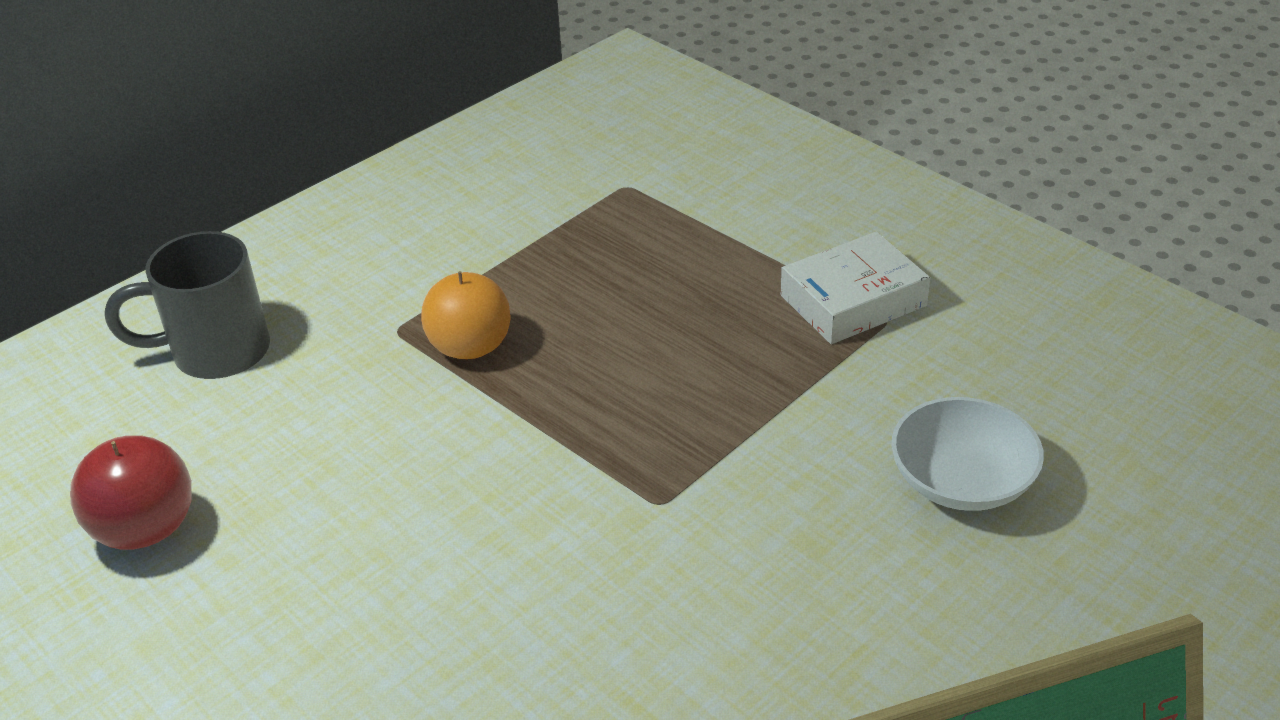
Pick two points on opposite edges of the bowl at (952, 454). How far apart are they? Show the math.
Actual span ≈ 9.6 cm
Edge pixels: (893, 454), (1043, 454)
Span in the image = 1043 − 893 = 150 px
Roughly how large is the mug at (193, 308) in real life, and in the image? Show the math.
Actual span ≈ 10.9 cm
Edge pixels: (111, 330), (257, 292)
Span in the image = √((257 − 111)² + (330 − 292)²) = 151 px
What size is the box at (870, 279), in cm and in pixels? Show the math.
Actual span ≈ 9.4 cm
Edge pixels: (796, 309), (912, 263)
Span in the image = √((912 − 796)² + (309 − 263)²) = 125 px
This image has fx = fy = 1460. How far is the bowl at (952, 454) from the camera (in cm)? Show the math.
Distance = focal length × actual span ÷ span in the image = 1460 × 9.6 ÷ 150 = 93.4 cm
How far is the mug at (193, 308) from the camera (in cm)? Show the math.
Distance = focal length × actual span ÷ span in the image = 1460 × 10.9 ÷ 151 = 105.4 cm
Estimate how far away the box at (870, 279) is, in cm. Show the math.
Distance = focal length × actual span ÷ span in the image = 1460 × 9.4 ÷ 125 = 109.8 cm
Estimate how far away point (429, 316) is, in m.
1.045
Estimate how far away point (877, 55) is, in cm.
270.7
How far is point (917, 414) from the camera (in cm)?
97.9
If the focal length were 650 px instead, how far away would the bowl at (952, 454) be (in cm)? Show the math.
Distance = focal length × actual span ÷ span in the image = 650 × 9.6 ÷ 150 = 41.6 cm
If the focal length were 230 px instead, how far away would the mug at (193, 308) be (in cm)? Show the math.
Distance = focal length × actual span ÷ span in the image = 230 × 10.9 ÷ 151 = 16.6 cm
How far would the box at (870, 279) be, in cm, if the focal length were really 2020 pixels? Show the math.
Distance = focal length × actual span ÷ span in the image = 2020 × 9.4 ÷ 125 = 151.9 cm
